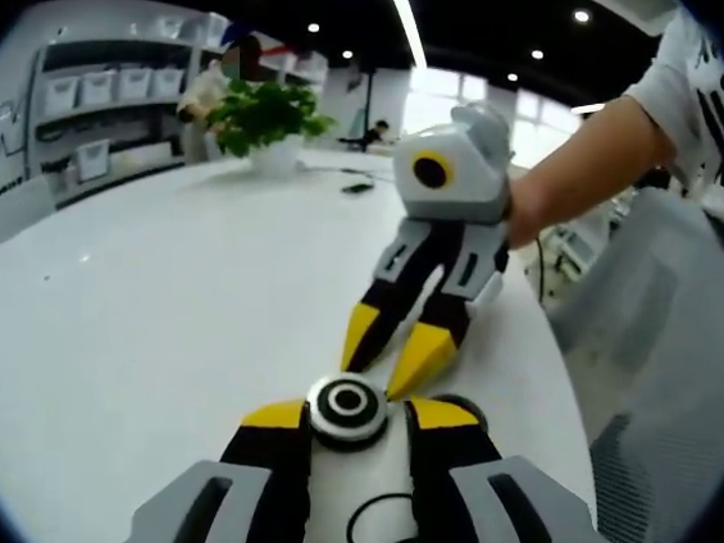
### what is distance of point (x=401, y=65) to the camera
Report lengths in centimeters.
Approximately 404.3 centimeters

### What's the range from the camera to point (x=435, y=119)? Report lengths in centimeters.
Approximately 429.9 centimeters

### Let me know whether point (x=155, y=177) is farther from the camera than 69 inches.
No

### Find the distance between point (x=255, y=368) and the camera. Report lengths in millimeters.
Approximately 158 millimeters

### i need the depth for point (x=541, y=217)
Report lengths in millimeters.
Approximately 210 millimeters

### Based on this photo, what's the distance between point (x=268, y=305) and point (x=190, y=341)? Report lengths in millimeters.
Approximately 73 millimeters

